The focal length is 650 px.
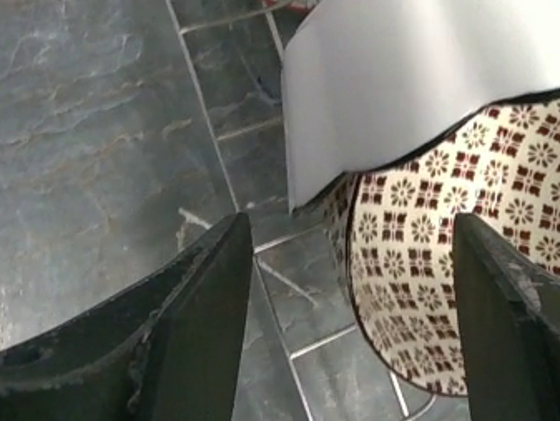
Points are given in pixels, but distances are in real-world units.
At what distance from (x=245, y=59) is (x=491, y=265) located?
0.612 feet

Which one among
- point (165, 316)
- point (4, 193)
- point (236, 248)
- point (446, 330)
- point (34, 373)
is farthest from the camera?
point (4, 193)

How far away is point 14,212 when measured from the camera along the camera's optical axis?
9.79 inches

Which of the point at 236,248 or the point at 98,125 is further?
the point at 98,125

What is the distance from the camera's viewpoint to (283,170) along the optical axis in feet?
0.894

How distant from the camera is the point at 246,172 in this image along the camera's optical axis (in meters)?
0.269

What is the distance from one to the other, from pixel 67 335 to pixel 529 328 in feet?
0.194

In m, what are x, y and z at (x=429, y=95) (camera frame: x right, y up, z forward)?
(0.033, 0.025, 0.138)

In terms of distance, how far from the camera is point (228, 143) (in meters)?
0.267

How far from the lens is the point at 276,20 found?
27.4 cm

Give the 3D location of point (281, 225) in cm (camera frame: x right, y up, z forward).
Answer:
(0.1, -0.6, 27.1)

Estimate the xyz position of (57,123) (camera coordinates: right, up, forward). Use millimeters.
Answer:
(-83, 33, 253)

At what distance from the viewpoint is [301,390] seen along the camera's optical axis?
271 millimetres

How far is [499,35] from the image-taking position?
0.130m

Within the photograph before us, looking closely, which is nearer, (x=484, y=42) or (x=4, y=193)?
(x=484, y=42)

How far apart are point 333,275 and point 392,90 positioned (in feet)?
0.464

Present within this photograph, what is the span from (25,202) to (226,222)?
0.445ft

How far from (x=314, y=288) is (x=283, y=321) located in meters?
0.018

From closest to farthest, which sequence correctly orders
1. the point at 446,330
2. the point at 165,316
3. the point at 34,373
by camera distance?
the point at 34,373 < the point at 165,316 < the point at 446,330

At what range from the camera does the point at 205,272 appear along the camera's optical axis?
10.9cm

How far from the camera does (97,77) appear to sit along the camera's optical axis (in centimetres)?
25.7

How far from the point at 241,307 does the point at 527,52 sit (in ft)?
0.259
